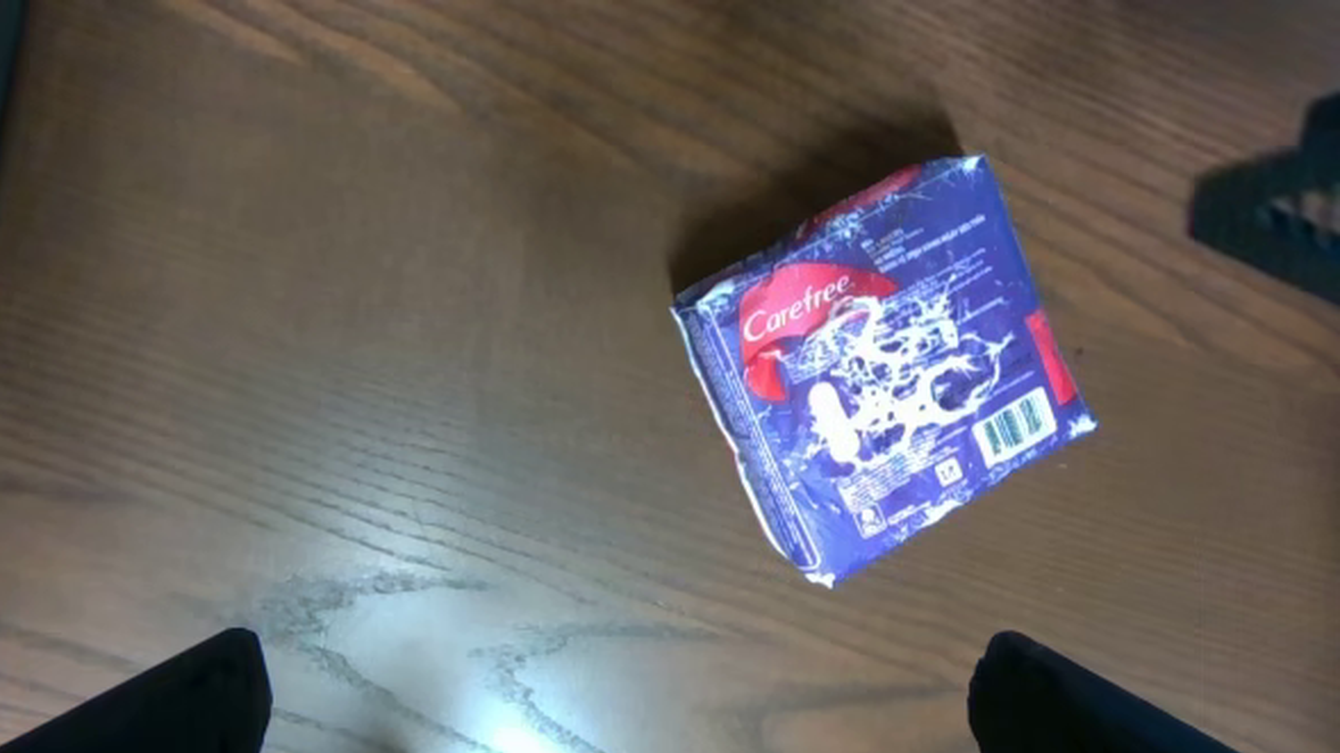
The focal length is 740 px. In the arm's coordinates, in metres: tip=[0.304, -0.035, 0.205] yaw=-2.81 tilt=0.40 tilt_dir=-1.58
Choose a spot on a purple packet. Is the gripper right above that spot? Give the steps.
Purple packet: at (881, 371)
Where the gripper would land: (543, 451)
Error right in the image ~ 0.118 m
Error up in the image ~ 0.036 m
Image right, in the arm's axes = (cos(yaw), sin(yaw)) = (cos(-2.81), sin(-2.81)) = (-0.946, -0.326)
Image up, in the arm's axes = (-sin(yaw), cos(yaw)) = (0.326, -0.946)
Move = error right * image right + error up * image up = 0.118 * (-0.946, -0.326) + 0.036 * (0.326, -0.946) = (-0.100, -0.073) m
Goal = tip + move = (0.304, -0.035) + (-0.100, -0.073) = (0.204, -0.108) m
Length of the move = sqrt((-0.100)**2 + (-0.073)**2) = 0.124 m
Lined up (within 0.02 m)? 0.124 >= 0.02, so no
